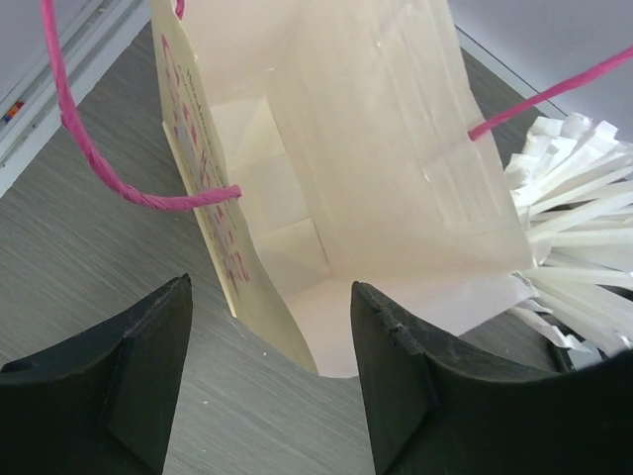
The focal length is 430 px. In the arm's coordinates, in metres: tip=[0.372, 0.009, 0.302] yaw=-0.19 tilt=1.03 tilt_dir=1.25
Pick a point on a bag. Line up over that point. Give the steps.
Bag: at (372, 148)
Where the gripper would land: (213, 297)
Gap right in the picture ≈ 0.086 m
Gap up in the picture ≈ 0.094 m
Picture right, in the arm's axes = (cos(yaw), sin(yaw)) = (cos(-0.19), sin(-0.19)) = (0.982, -0.189)
Picture up, in the arm's axes = (-sin(yaw), cos(yaw)) = (0.189, 0.982)
Move = gap right · picture right + gap up · picture up = 0.086 · (0.982, -0.189) + 0.094 · (0.189, 0.982) = (0.102, 0.076) m
Goal = tip + move = (0.372, 0.009) + (0.102, 0.076) = (0.474, 0.085) m
Distance to move = √(0.102² + 0.076²) = 0.127 m
Lined up already (within 0.02 m)? 0.127 ≥ 0.02, so no
